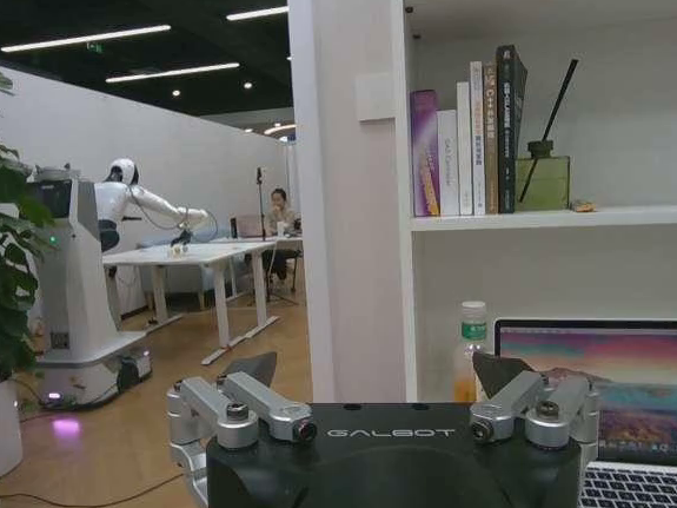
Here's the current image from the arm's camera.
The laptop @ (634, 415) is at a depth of 59.7 cm.
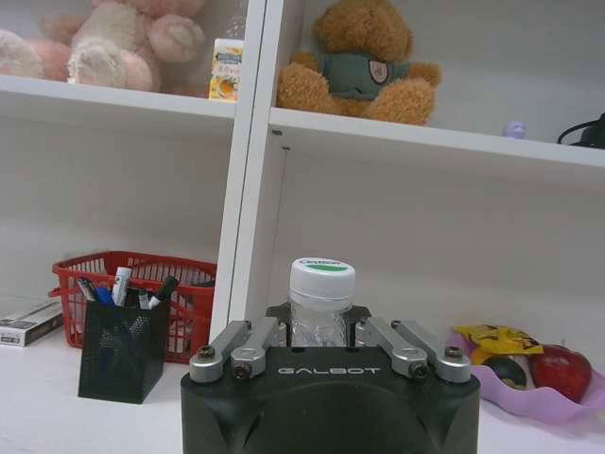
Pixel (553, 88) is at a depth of 61.9 cm.
